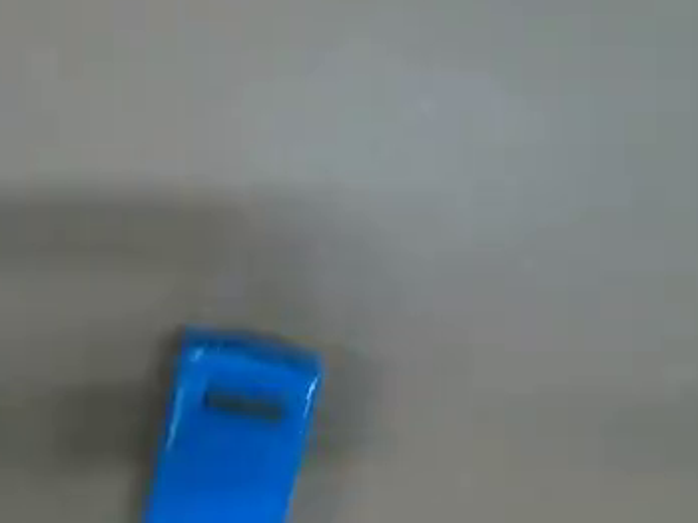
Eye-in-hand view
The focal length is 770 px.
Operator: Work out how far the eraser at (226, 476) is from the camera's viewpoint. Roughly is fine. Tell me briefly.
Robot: I'd estimate 28 cm.
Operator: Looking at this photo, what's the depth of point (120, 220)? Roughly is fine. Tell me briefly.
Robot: About 30 cm.
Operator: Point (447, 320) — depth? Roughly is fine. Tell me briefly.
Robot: Somewhere near 32 cm.
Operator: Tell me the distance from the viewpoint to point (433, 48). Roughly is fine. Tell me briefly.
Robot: Roughly 31 cm.
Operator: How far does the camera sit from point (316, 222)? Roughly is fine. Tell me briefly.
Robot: I'd say 31 cm.
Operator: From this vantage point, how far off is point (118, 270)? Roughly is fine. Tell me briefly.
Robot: 30 cm.
